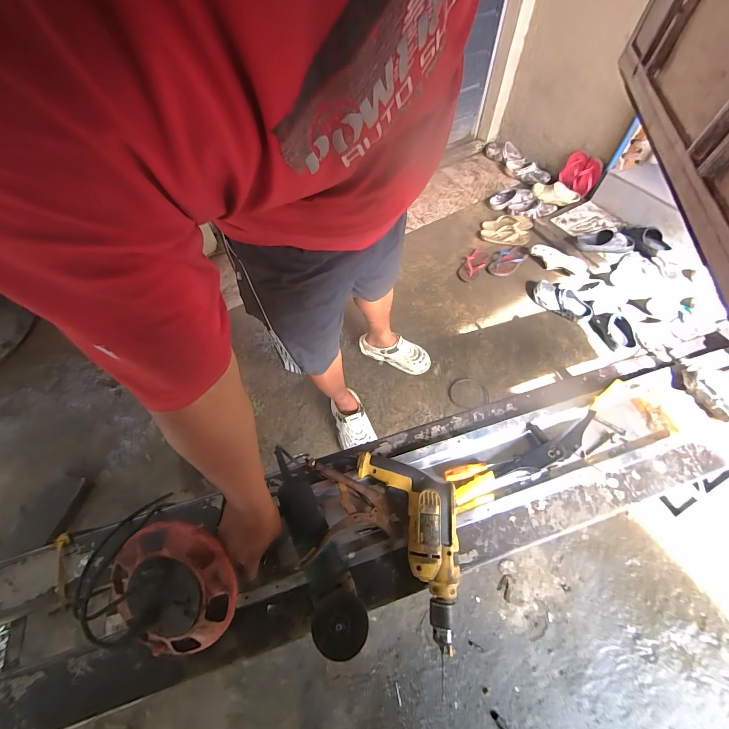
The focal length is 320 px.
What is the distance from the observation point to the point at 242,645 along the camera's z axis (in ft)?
1.71

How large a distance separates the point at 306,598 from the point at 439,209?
6.020ft

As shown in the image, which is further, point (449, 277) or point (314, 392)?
point (449, 277)

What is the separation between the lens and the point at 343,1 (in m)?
0.16

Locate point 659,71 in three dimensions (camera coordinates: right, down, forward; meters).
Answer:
(0.387, -0.385, 0.424)

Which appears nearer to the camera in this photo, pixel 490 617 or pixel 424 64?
pixel 424 64

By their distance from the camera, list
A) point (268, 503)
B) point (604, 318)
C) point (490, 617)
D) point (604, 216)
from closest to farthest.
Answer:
point (268, 503)
point (490, 617)
point (604, 318)
point (604, 216)

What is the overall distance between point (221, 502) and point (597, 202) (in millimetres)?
2070

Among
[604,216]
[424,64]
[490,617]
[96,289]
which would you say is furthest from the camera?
[604,216]

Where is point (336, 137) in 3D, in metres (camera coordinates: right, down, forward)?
(-0.020, -0.161, 0.229)

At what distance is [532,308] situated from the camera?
1.46 m

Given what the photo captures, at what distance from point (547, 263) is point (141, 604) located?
1.81 m

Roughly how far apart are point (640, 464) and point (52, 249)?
904 mm

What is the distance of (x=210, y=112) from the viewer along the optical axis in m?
0.17

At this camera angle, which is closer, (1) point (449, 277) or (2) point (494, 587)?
(2) point (494, 587)

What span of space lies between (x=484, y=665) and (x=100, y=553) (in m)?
0.98

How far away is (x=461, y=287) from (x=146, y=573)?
1.49m

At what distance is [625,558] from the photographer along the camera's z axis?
1.00m

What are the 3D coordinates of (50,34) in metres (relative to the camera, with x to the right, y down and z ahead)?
(-0.115, -0.121, 0.118)

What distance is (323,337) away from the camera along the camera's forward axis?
0.72 metres

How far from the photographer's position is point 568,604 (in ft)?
3.10

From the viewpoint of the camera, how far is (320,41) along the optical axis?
174 mm

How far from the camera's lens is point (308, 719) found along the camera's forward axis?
0.81 meters
